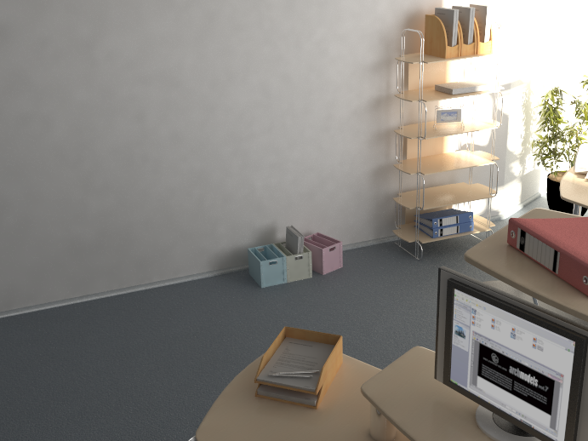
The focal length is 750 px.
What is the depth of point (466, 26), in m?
4.957
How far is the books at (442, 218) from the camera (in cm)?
540.9
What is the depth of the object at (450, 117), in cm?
513.4
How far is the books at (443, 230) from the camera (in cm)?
541.9
